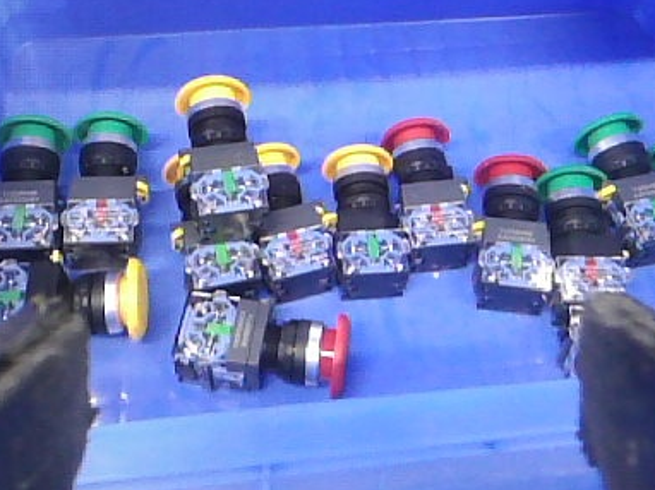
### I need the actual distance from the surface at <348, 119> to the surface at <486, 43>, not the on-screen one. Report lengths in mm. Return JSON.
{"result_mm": 108}

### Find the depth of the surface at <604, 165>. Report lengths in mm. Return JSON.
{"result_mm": 448}

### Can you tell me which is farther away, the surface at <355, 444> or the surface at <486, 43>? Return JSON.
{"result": "surface at <486, 43>"}

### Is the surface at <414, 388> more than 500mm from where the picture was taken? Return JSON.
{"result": false}

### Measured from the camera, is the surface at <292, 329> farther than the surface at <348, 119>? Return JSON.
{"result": false}

